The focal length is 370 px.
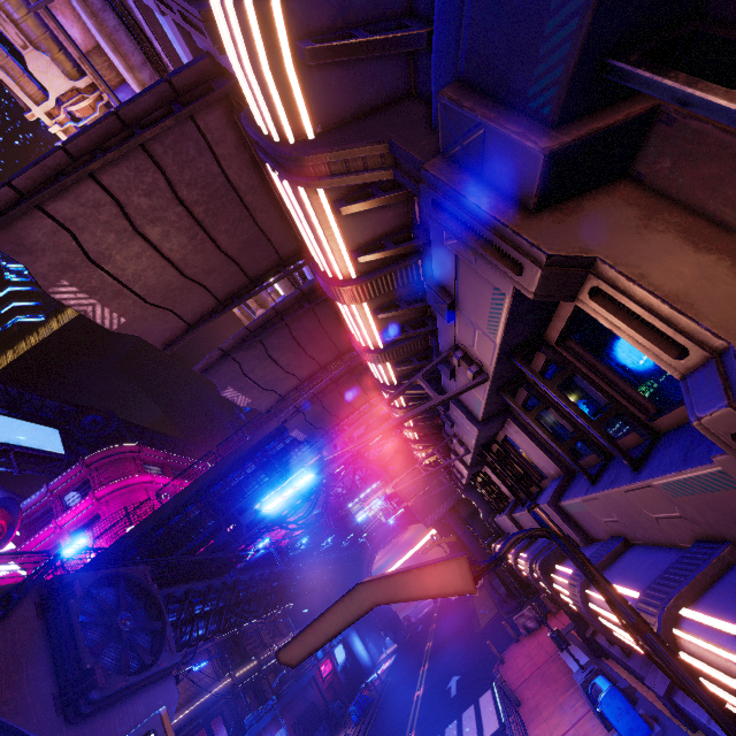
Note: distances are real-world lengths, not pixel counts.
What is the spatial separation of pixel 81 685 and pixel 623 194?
17471 mm

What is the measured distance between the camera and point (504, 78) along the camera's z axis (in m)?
1.79

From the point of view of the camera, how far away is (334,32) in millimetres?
2322

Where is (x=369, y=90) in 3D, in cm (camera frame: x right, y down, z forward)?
(1, -201, 266)

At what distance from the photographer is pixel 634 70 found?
147 cm

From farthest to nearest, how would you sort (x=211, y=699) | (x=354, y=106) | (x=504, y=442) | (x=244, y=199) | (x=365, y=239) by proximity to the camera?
(x=211, y=699) > (x=504, y=442) > (x=244, y=199) > (x=365, y=239) > (x=354, y=106)

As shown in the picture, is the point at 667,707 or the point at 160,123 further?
the point at 667,707

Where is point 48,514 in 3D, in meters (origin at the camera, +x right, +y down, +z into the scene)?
(-36.77, 16.90, 42.41)

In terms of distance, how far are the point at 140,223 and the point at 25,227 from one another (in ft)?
4.88

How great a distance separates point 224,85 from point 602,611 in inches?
310

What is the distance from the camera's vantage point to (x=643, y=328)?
75.0 inches

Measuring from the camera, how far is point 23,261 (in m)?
5.58

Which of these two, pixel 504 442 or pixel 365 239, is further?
pixel 504 442

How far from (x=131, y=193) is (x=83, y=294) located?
79.3 inches

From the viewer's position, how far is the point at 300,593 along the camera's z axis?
36.2 meters

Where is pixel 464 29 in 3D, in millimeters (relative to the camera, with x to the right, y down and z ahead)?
(474, -1673, 1817)

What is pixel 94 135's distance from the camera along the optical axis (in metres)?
5.09

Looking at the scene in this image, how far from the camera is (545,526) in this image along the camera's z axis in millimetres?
2322

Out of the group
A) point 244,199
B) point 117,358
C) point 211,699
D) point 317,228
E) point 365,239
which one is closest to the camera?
point 317,228

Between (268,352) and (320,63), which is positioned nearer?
(320,63)

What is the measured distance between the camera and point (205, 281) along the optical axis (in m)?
7.77

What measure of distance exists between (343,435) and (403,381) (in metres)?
2.72

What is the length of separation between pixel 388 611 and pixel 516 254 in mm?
63011
